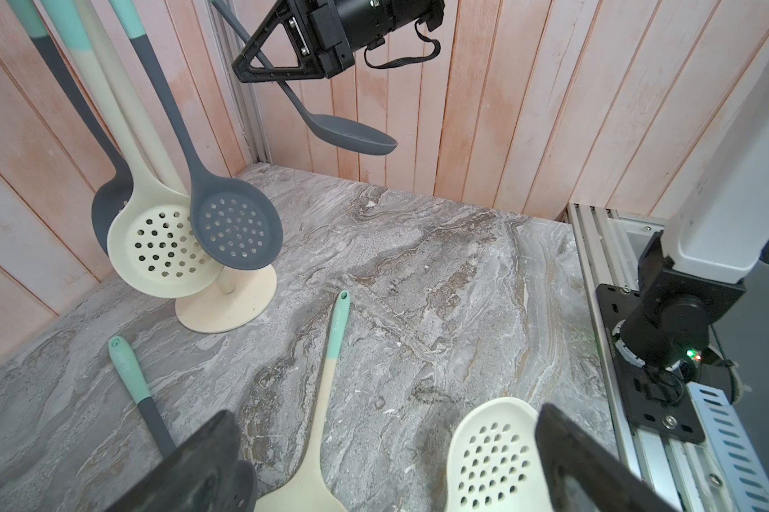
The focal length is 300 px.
(1) How far away is the mint handle seen at column 121, row 351 from the hand's fingertips? Answer in m.
Solution: 0.424 meters
